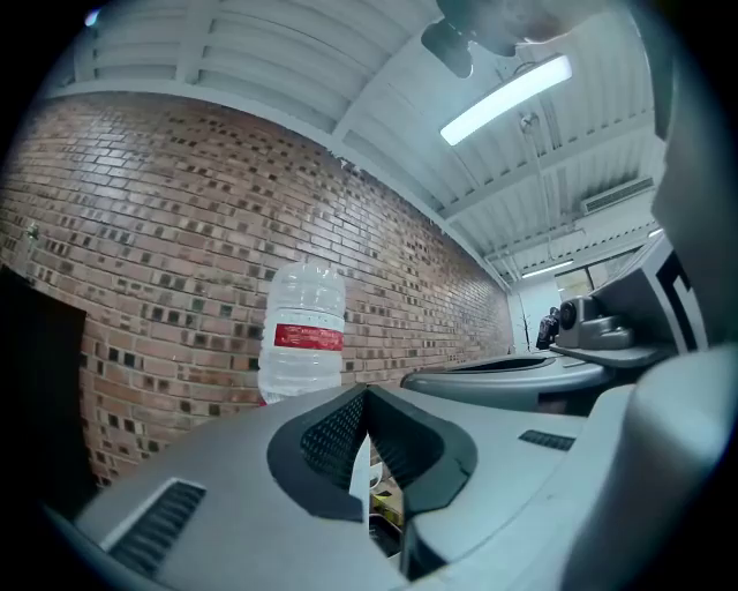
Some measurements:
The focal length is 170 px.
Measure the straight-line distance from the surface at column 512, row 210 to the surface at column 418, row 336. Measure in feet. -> 8.5
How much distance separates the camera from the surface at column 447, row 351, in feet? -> 4.6
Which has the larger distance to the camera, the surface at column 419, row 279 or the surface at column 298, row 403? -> surface at column 419, row 279
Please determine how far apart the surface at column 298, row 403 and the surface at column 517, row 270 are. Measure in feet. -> 16.0
